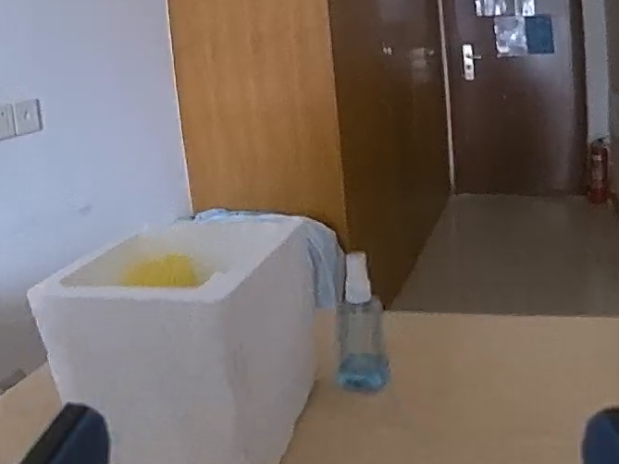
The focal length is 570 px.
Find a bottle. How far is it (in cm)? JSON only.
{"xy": [361, 316], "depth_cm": 48.8}
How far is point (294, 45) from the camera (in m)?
1.697
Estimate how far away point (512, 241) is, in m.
3.046
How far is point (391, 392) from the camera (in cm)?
49.8
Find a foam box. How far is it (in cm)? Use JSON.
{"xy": [202, 378], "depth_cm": 34.9}
